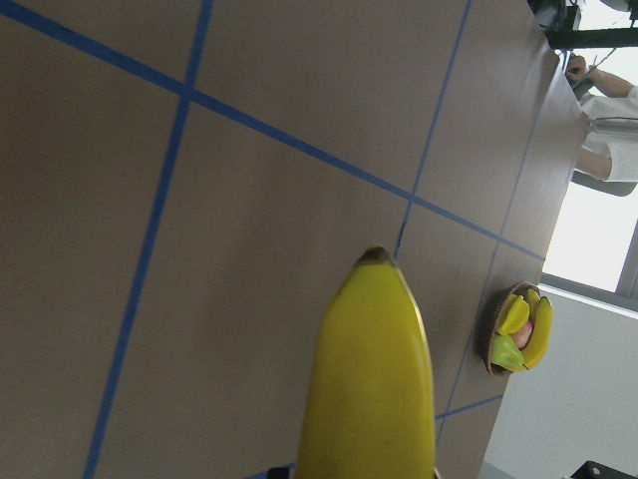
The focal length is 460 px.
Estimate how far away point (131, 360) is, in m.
0.41
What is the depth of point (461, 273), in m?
0.89
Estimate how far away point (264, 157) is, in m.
0.46
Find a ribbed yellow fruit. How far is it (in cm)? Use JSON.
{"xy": [369, 421], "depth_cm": 12.2}
